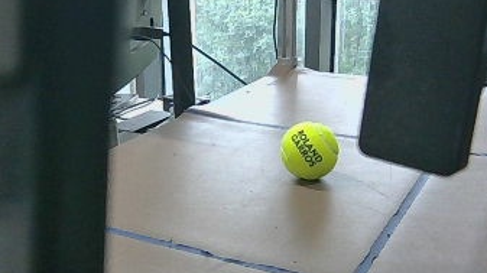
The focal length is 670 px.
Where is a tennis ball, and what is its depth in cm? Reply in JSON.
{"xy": [308, 145], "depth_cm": 76.6}
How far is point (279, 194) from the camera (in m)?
0.757
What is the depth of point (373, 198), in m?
0.737
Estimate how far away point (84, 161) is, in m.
0.106
